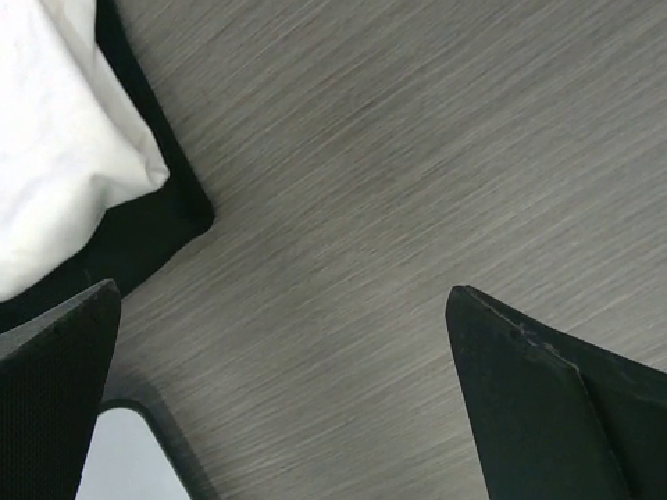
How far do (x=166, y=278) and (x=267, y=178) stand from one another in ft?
0.326

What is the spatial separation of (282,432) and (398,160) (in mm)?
190

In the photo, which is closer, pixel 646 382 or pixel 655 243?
pixel 646 382

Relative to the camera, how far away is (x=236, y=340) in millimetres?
357

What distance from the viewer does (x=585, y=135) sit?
289 millimetres

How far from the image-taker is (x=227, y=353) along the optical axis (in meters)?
0.360

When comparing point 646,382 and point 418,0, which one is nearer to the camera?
point 646,382

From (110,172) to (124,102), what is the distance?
0.185 feet

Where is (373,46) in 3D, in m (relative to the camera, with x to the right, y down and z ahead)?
(0.022, -0.115, 0.305)

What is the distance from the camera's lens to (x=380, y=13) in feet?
0.989

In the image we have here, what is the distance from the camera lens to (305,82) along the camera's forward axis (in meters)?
0.318

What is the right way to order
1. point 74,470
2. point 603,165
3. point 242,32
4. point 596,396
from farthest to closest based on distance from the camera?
point 242,32 → point 603,165 → point 74,470 → point 596,396

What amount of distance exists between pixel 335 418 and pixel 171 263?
0.146m

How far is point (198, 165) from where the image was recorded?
34.2 centimetres

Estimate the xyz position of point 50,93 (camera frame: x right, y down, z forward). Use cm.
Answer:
(-15.8, -8.7, 29.0)

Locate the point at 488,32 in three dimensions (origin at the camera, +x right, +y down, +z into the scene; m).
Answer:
(0.083, -0.117, 0.291)

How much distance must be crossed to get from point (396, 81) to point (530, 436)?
24.0 centimetres

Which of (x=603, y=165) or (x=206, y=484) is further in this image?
(x=206, y=484)

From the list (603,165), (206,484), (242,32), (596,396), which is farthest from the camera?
(206,484)

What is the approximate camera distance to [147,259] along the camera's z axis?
33.2cm

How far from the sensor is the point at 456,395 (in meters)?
0.328

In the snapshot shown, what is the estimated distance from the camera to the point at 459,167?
30.6 cm

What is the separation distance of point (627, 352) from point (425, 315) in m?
0.107
